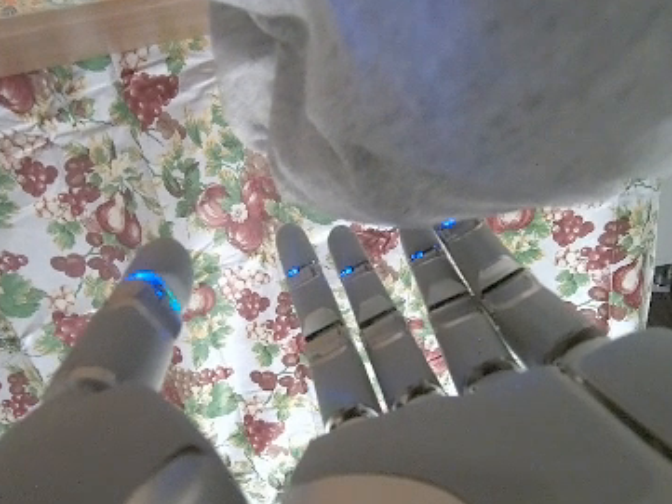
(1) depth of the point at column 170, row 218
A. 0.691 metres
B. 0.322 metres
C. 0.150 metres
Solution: A
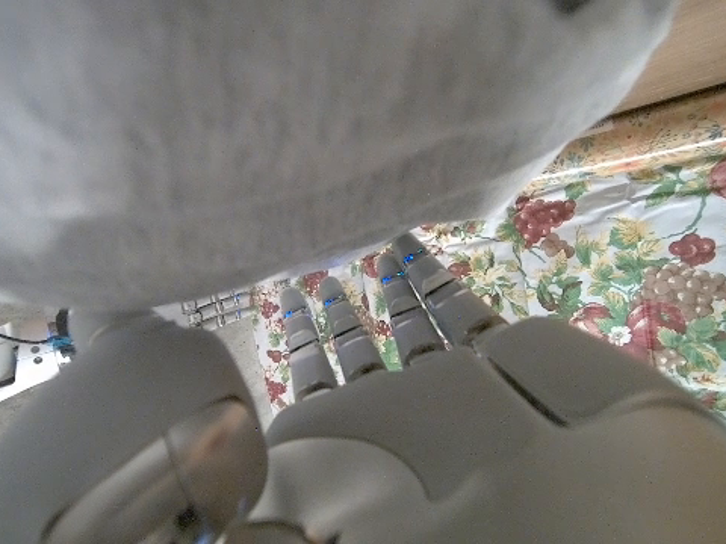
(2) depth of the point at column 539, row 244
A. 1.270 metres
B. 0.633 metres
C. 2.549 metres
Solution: B
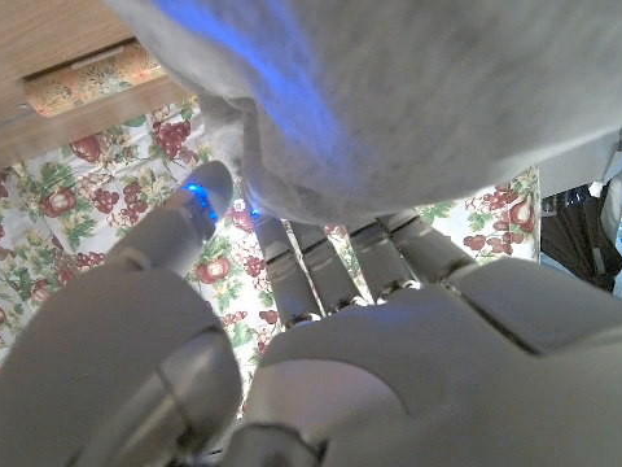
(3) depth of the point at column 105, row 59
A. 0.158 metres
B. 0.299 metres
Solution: B
